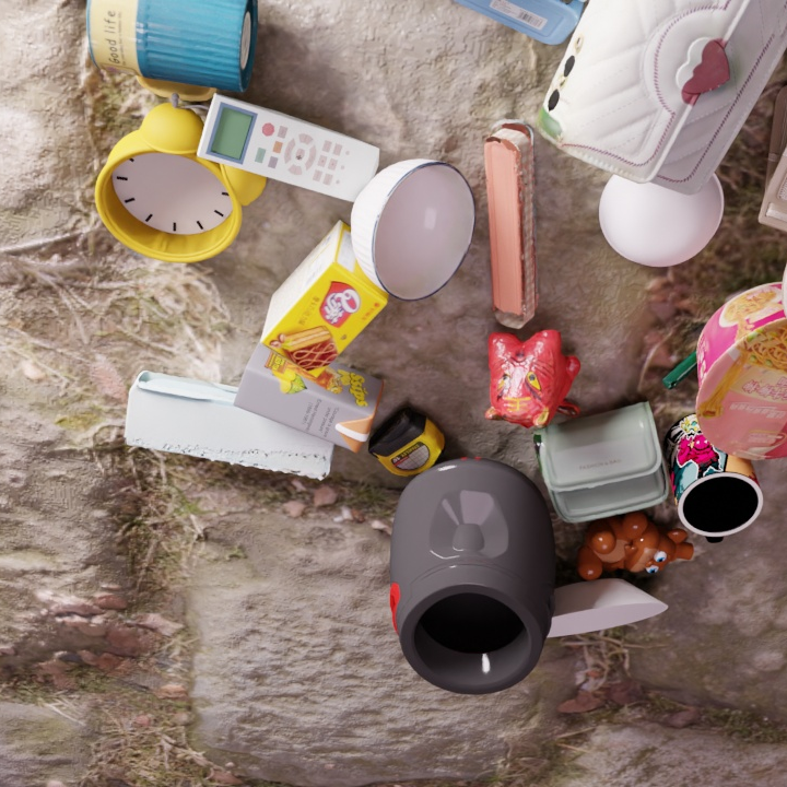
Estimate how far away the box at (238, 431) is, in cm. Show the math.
Edge pixels: (125, 409), (334, 446)
Actual size ≈ 20.7 cm
Size in the image = sqrt((334 - 125)^2 + (446 - 409)^2) = 212 px
Focal length ≈ 1000 px
Depth = focal length * actual size / size in the image = 1000 * 20.7 / 212 = 97.6 cm
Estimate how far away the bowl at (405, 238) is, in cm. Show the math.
Edge pixels: (412, 159), (412, 300)
Actual size ≈ 11.8 cm
Size in the image = 300 - 159 = 141 px
Depth = focal length * actual size / size in the image = 1000 * 11.8 / 141 = 83.7 cm
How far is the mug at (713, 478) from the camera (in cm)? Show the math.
Edge pixels: (685, 416), (733, 534)
Actual size ≈ 12.8 cm
Size in the image = sqrt((733 - 685)^2 + (534 - 416)^2) = 127 px
Depth = focal length * actual size / size in the image = 1000 * 12.8 / 127 = 100.8 cm
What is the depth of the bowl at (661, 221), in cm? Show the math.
Edge pixels: (598, 216), (722, 216)
Actual size ≈ 10.7 cm
Size in the image = 722 - 598 = 124 px
Depth = focal length * actual size / size in the image = 1000 * 10.7 / 124 = 86.3 cm
